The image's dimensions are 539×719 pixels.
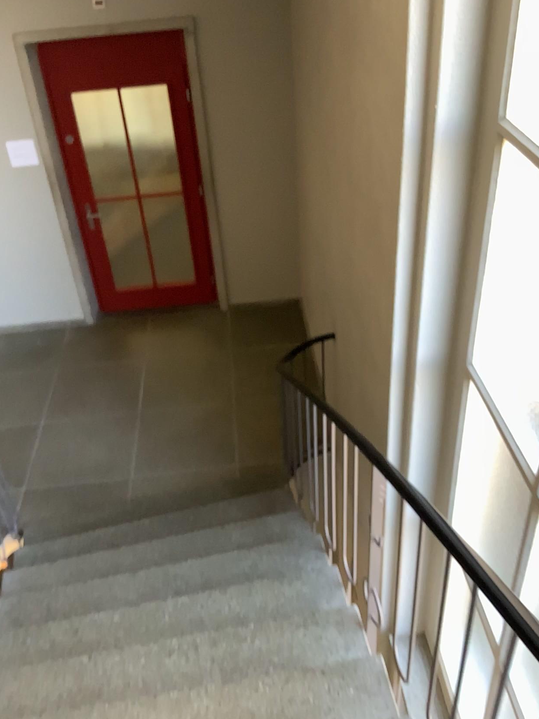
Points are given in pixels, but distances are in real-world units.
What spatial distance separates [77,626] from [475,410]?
1.89m

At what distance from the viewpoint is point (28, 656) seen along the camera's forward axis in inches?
111

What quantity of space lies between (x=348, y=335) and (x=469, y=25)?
6.99 ft

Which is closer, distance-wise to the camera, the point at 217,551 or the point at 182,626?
the point at 182,626

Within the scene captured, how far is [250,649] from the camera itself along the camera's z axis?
2.69m

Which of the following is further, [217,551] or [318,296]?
[318,296]

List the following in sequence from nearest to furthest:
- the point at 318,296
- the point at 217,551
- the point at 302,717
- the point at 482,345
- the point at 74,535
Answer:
1. the point at 302,717
2. the point at 482,345
3. the point at 217,551
4. the point at 74,535
5. the point at 318,296

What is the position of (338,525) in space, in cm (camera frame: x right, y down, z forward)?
(32, 76, 326)

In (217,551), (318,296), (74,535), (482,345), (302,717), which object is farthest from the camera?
(318,296)

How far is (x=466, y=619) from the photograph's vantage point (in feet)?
7.17

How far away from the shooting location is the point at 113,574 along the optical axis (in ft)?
11.5

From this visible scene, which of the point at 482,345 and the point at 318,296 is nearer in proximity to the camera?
the point at 482,345

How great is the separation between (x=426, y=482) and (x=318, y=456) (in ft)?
1.73

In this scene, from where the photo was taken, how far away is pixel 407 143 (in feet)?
7.66

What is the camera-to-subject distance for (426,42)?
2.05m

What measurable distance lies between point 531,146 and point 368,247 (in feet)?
3.37

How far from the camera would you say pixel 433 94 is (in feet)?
6.86

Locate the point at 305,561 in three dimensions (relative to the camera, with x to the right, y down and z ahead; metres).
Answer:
(0.17, 0.95, 3.35)

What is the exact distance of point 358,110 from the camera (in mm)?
2705

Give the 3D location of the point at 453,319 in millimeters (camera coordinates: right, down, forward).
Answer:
(662, -145, 2527)

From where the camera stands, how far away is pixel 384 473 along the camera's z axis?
94.7 inches

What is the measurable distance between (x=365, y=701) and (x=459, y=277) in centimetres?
146

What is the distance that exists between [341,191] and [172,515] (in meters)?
2.10
